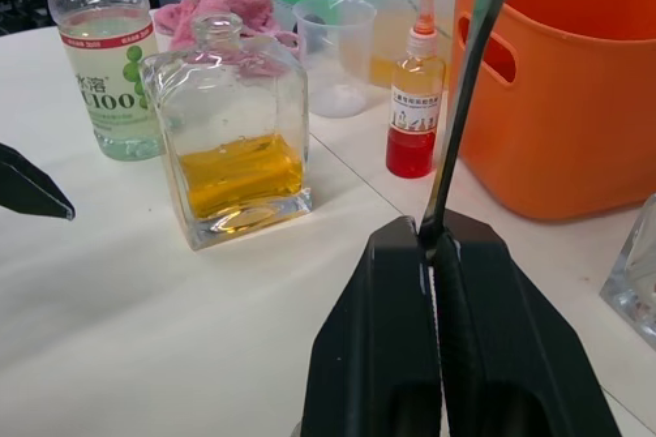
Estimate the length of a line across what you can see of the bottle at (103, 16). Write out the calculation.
True size: about 6.4 cm
Edges: (60, 32), (148, 0)
Size in the image = sqrt((148 - 60)^2 + (32 - 0)^2) = 94 px
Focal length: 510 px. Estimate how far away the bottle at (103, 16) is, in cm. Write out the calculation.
Distance from the camera = focal length * true size / size in the image = 510 * 6.4 / 94 = 34.7 cm
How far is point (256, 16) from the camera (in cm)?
55.5
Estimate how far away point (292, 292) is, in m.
0.32
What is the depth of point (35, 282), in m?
0.31
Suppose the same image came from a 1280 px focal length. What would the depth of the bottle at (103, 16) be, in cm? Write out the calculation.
Distance from the camera = focal length * true size / size in the image = 1280 * 6.4 / 94 = 87.1 cm
